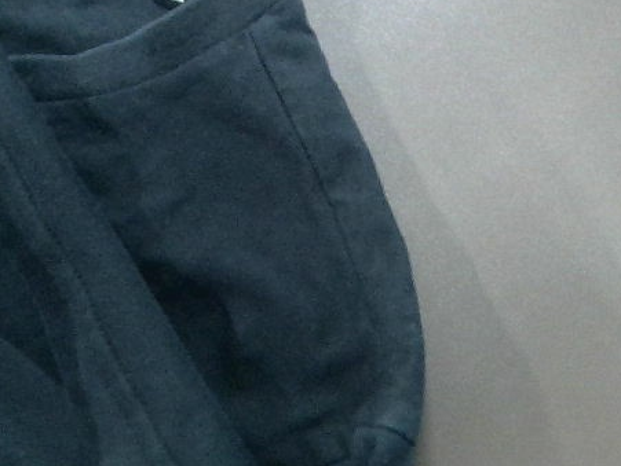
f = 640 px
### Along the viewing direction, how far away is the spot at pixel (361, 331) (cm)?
It's about 18.0 cm away.

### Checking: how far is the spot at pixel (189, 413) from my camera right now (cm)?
Approximately 16.7 cm.

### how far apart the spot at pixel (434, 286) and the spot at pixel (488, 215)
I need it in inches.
It comes to 1.0 in.

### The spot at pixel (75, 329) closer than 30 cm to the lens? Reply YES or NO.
YES.

